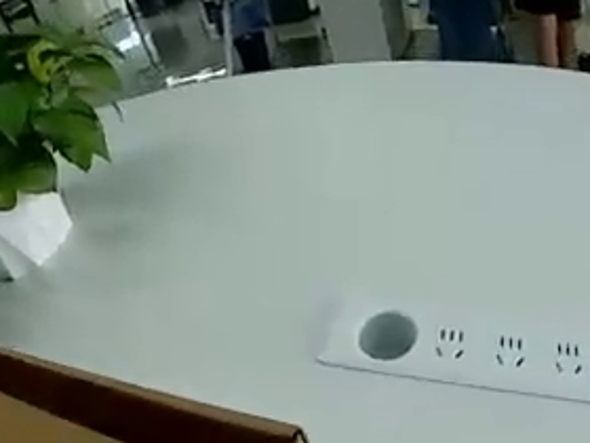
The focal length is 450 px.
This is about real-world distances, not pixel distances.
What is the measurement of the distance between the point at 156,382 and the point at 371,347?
16.4 cm

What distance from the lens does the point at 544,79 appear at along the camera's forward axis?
24.10 inches

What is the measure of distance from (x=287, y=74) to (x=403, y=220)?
51.5 cm

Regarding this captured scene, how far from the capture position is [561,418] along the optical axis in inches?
8.55

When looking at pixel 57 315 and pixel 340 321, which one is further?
pixel 57 315

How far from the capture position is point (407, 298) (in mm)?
323

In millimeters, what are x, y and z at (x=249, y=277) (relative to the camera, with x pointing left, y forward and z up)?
(39, 383, -48)

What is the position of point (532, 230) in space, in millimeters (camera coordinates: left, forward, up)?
(-206, 351, 1)

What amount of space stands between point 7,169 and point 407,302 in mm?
396

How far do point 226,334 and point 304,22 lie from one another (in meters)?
4.216

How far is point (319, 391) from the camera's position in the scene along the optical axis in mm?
276

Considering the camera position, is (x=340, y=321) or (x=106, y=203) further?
(x=106, y=203)

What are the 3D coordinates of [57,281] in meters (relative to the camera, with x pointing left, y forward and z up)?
(0.272, 0.458, -0.059)

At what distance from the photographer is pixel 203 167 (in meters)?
0.576

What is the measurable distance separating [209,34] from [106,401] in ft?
16.686

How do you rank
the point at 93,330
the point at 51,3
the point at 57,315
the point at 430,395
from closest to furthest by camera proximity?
1. the point at 430,395
2. the point at 93,330
3. the point at 57,315
4. the point at 51,3

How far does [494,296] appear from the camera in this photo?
1.002ft

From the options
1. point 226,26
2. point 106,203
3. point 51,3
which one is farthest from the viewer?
point 51,3

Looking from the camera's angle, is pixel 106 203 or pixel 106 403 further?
pixel 106 203

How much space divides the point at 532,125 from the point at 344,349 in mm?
393

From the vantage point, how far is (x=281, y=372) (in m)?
0.294

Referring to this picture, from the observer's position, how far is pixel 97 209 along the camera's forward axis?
1.871ft

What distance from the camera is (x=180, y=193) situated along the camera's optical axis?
53.8 centimetres
